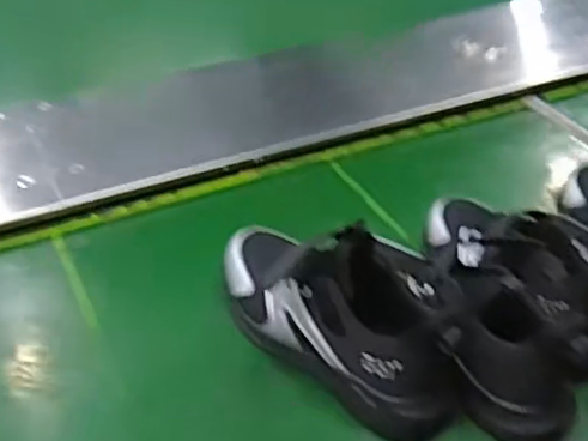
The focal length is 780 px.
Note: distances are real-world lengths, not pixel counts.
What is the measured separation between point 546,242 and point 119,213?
1.517 feet

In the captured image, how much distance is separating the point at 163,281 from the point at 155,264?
25 millimetres

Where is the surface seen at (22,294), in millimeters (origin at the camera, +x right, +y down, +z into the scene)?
(-269, 73, 771)

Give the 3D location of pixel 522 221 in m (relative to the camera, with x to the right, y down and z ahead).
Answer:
(0.207, 0.001, 0.703)

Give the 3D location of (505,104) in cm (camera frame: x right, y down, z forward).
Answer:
(30.2, -16.5, 111.1)

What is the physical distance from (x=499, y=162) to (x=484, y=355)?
1.526 feet

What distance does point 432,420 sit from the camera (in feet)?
2.077

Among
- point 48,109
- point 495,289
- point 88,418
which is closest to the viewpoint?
point 495,289

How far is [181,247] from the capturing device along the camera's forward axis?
86.6cm

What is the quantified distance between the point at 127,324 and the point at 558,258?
1.379 feet

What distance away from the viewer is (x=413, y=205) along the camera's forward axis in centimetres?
101.5

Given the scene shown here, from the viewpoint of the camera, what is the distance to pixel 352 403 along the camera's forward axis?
2.135 feet

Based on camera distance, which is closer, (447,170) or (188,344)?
(188,344)

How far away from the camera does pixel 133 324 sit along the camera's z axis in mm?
785

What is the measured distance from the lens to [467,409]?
0.642 m

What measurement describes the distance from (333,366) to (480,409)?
124 millimetres

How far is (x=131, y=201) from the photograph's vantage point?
2.916ft

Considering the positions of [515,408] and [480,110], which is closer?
[515,408]

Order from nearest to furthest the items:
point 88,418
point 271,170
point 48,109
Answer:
point 88,418 < point 271,170 < point 48,109

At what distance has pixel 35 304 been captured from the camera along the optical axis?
2.514 ft

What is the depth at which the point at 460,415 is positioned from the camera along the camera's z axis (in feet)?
2.122

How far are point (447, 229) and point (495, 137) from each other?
0.925 ft

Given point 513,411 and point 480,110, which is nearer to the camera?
point 513,411
